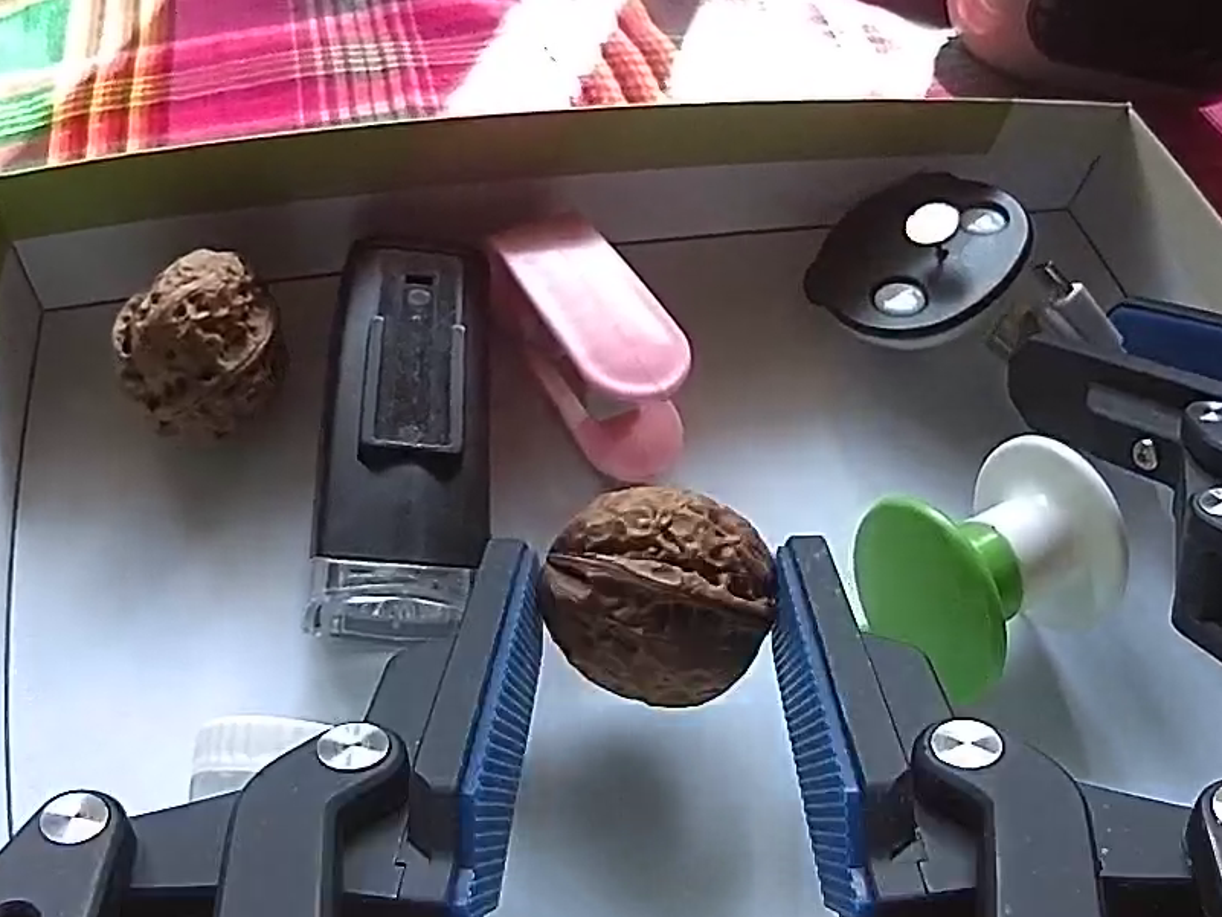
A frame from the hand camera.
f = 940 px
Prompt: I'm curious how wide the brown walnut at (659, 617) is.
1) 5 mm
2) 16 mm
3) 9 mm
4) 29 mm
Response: 4

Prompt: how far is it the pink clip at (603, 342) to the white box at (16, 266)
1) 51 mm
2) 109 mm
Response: 2

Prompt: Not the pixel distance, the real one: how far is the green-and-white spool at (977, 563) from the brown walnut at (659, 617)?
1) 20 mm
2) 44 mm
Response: 2

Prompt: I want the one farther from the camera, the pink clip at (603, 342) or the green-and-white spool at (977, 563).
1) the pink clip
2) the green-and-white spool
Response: 1

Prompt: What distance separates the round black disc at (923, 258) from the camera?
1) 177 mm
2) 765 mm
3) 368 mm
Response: 1

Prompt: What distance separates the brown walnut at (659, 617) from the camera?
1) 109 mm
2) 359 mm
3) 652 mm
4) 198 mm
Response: 1

